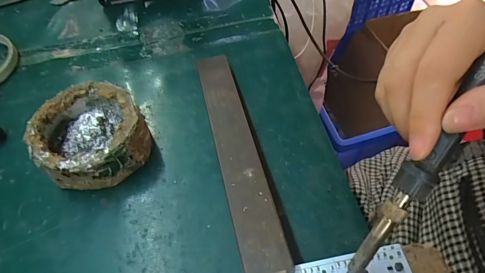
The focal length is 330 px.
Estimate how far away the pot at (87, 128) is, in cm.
27.3
